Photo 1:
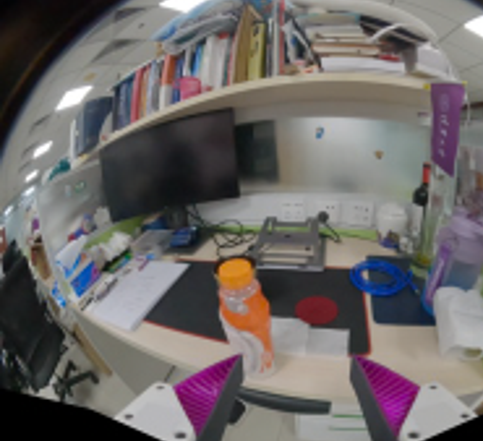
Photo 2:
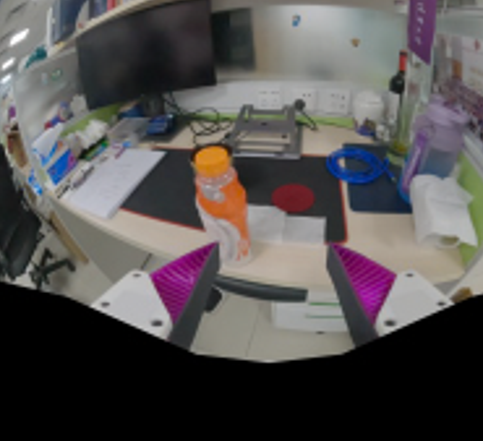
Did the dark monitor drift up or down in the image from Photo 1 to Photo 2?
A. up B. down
A.
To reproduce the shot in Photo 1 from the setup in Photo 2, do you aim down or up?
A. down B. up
B.
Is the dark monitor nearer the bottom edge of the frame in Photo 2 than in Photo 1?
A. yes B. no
B.
